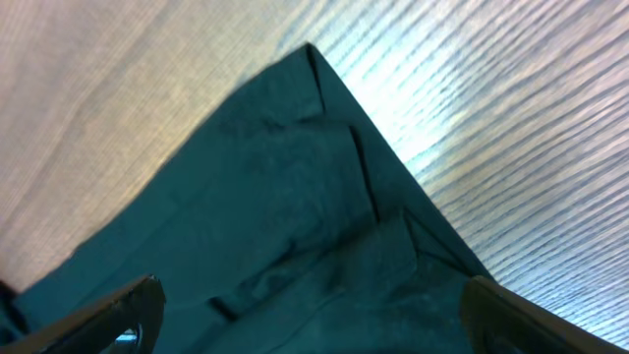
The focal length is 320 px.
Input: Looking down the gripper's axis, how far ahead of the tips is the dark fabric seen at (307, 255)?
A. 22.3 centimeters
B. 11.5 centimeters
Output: B
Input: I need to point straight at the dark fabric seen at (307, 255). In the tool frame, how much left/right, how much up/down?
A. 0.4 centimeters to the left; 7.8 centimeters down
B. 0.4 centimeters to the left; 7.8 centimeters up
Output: A
